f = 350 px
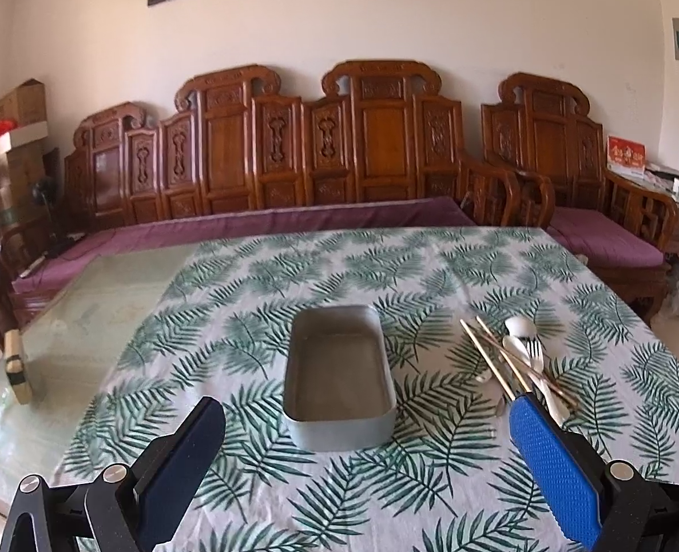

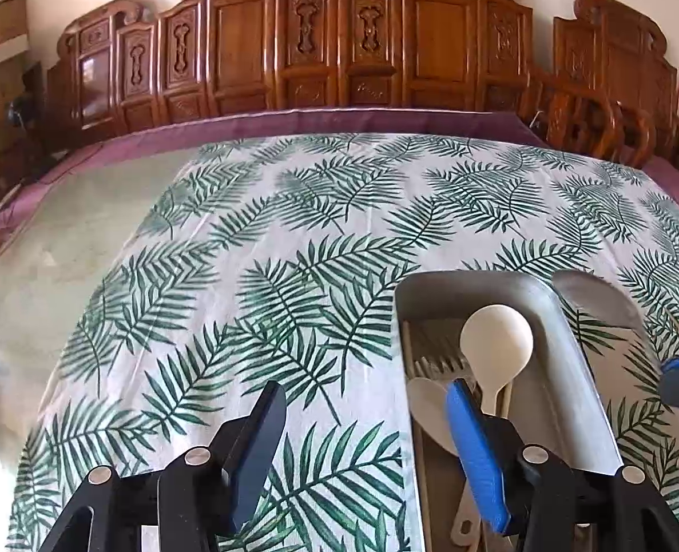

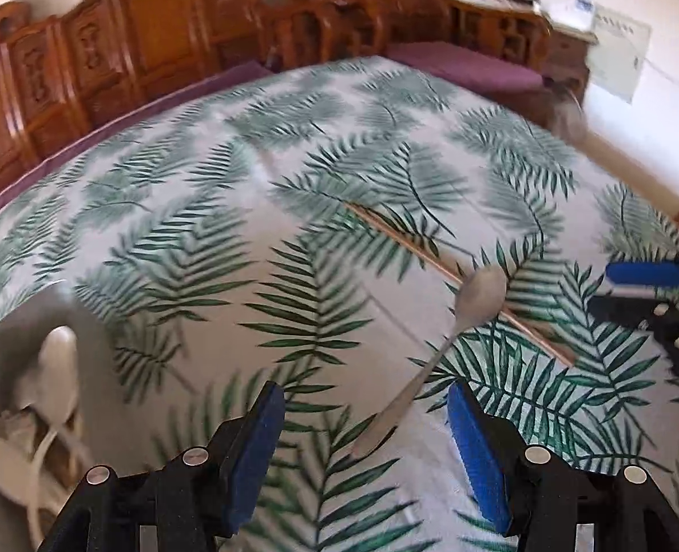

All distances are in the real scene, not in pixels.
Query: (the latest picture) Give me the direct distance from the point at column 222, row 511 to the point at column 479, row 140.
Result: 405 mm
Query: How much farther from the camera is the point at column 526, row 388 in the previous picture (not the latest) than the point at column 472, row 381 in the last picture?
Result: 46 mm
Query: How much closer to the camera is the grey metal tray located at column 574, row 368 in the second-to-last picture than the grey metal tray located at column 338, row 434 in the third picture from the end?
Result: 146 mm
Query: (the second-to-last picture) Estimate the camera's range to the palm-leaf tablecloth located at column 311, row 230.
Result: 379 mm
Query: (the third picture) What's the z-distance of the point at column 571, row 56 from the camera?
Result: 1068 mm
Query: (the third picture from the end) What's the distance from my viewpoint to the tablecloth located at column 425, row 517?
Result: 269 mm
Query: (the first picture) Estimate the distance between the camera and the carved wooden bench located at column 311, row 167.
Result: 1476 mm
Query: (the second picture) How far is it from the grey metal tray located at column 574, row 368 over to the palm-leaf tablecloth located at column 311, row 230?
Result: 287 mm
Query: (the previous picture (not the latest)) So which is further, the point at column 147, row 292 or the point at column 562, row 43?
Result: The point at column 562, row 43
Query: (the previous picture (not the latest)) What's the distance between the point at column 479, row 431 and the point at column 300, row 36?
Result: 1298 mm
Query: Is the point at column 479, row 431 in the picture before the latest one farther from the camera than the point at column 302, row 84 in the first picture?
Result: No
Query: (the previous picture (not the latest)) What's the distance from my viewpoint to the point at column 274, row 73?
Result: 1088 mm
